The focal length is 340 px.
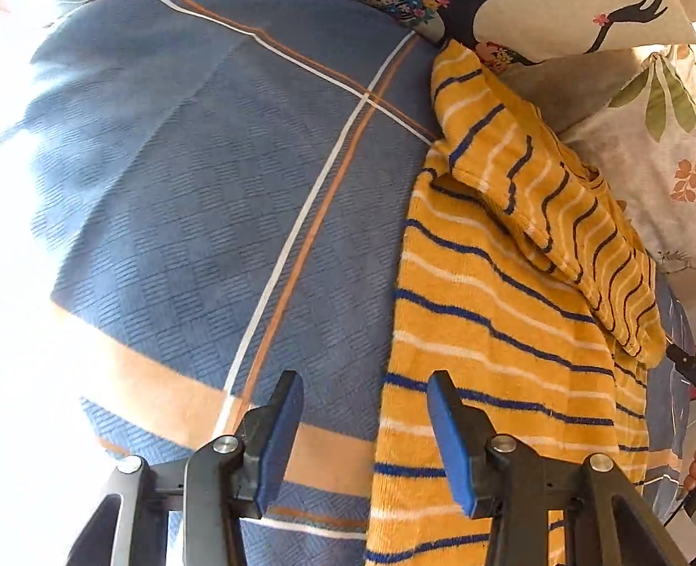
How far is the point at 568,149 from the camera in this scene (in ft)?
1.071

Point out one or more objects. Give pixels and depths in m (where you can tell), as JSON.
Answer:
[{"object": "blue checked bedspread", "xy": [216, 196], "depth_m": 0.136}, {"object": "white floral pillow", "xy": [682, 153]}, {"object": "small yellow sweater", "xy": [495, 317], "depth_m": 0.175}]

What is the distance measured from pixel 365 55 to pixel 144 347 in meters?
0.235

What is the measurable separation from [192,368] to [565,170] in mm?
281

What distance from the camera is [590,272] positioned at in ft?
0.761

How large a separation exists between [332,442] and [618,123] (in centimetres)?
43.7

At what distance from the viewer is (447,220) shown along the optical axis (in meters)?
0.182

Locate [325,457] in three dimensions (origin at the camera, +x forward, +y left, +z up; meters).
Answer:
(0.124, 0.010, -0.070)

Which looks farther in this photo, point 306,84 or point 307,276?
point 306,84

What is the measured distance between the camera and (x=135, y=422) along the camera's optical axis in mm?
97

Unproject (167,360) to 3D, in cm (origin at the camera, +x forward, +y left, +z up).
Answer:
(11.0, 6.7, -2.8)

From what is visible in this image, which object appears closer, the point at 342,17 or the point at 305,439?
the point at 305,439

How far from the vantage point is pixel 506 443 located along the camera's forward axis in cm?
7.1

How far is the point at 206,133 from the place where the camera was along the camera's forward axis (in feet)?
0.463

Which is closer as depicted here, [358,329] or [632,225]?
[358,329]

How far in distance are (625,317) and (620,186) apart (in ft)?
0.689

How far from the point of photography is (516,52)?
9.52 inches

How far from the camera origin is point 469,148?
188 mm
